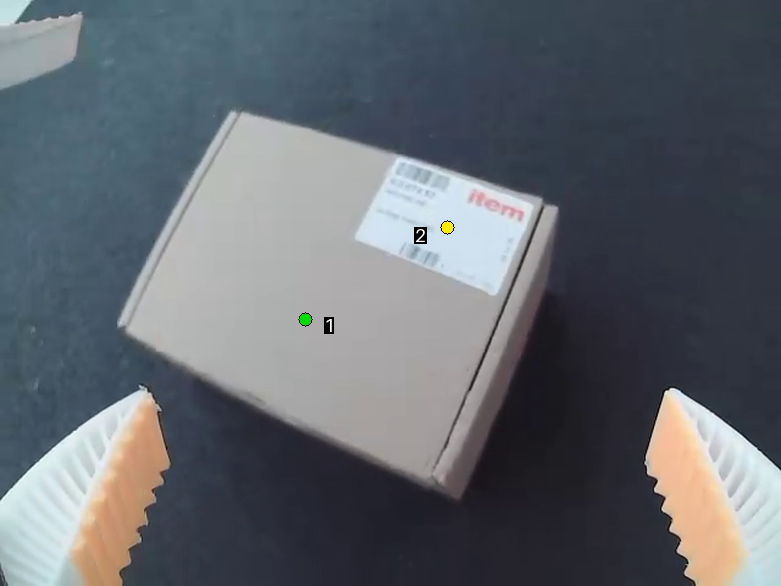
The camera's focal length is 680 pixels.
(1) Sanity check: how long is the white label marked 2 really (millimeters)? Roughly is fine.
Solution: 68 mm
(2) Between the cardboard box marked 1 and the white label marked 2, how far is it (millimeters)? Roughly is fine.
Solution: 72 mm
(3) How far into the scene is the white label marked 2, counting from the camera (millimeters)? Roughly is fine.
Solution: 289 mm
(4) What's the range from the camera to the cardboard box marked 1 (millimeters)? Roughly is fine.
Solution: 287 mm
